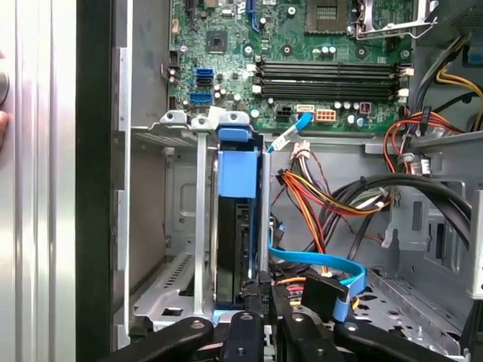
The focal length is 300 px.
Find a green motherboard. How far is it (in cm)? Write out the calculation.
Location: (262, 58)
Edges: (170, 63), (398, 66)
Size in the image = √((398 − 170)² + (66 − 63)²) = 228 px
Physical size ≈ 22.6 cm
Distance = focal length × physical size ÷ size in the image = 300 × 22.6 ÷ 228 = 29.7 cm
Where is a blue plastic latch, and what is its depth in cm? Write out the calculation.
Location: (237, 173)
Edges: (236, 196), (238, 151)
Size in the image = √((238 − 236)² + (196 − 151)²) = 45 px
Physical size ≈ 2.6 cm
Distance = focal length × physical size ÷ size in the image = 300 × 2.6 ÷ 45 = 17.3 cm
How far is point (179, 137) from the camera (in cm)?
22.7
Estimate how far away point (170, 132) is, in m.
0.200
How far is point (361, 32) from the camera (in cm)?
29.3
